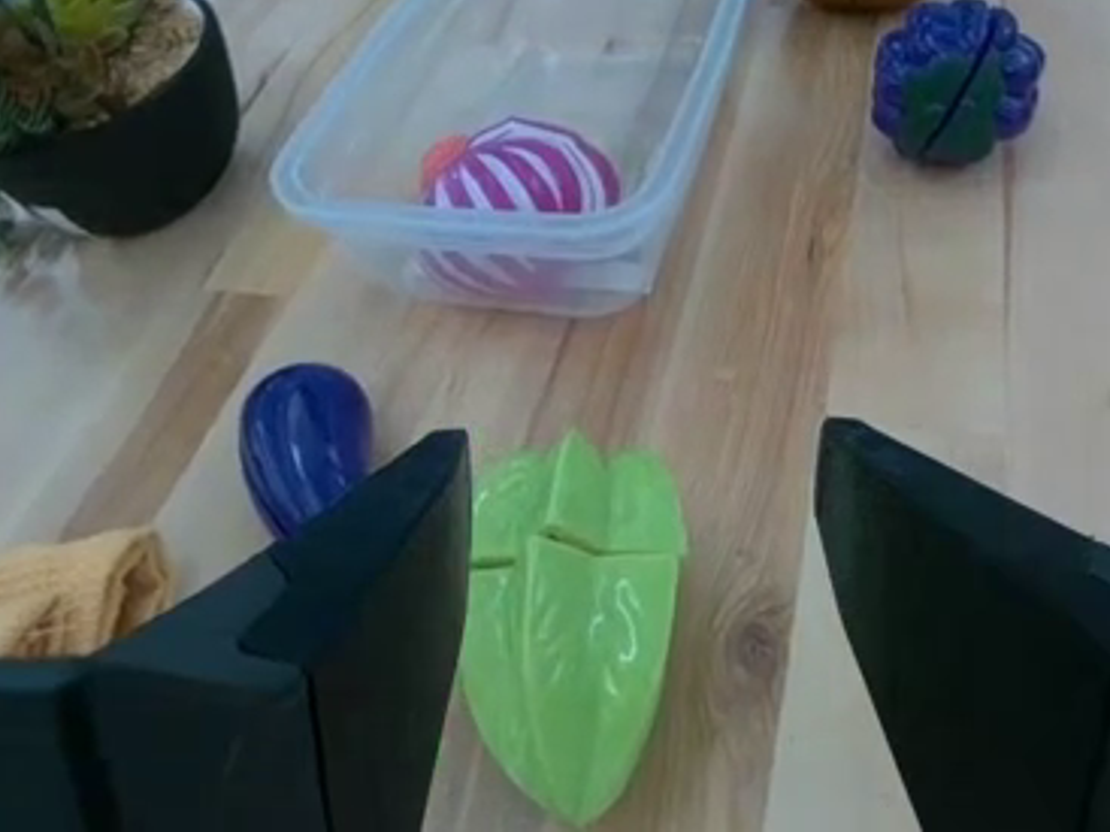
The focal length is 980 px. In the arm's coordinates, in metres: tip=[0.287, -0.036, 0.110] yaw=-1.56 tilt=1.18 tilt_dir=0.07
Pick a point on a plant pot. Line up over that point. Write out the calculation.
Plant pot: at (161, 125)
Where the gripper would land: below the image
Error right in the image: about -0.156 m
Error up in the image: about 0.220 m
Image right, in the arm's axes = (cos(yaw), sin(yaw)) = (cos(-1.56), sin(-1.56)) = (0.011, -1.000)
Image up, in the arm's axes = (-sin(yaw), cos(yaw)) = (1.000, 0.011)
Move = error right * image right + error up * image up = -0.156 * (0.011, -1.000) + 0.220 * (1.000, 0.011) = (0.218, 0.158) m
Target = tip + move = (0.287, -0.036) + (0.218, 0.158) = (0.505, 0.122) m
Length of the move = sqrt(0.218^2 + 0.158^2) = 0.269 m
Lined up to begin with (within 0.02 m)? 0.269 >= 0.02, so no
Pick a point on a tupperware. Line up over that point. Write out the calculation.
Tupperware: at (648, 31)
Where the gripper would land: below the image
Error right in the image: about 0.014 m
Error up in the image: about 0.303 m
Image right, in the arm's axes = (cos(yaw), sin(yaw)) = (cos(-1.56), sin(-1.56)) = (0.011, -1.000)
Image up, in the arm's axes = (-sin(yaw), cos(yaw)) = (1.000, 0.011)
Move = error right * image right + error up * image up = 0.014 * (0.011, -1.000) + 0.303 * (1.000, 0.011) = (0.303, -0.011) m
Target = tip + move = (0.287, -0.036) + (0.303, -0.011) = (0.590, -0.047) m
Length of the move = sqrt(0.303^2 + (-0.011)^2) = 0.303 m
Lined up to begin with (within 0.02 m)? 0.303 >= 0.02, so no
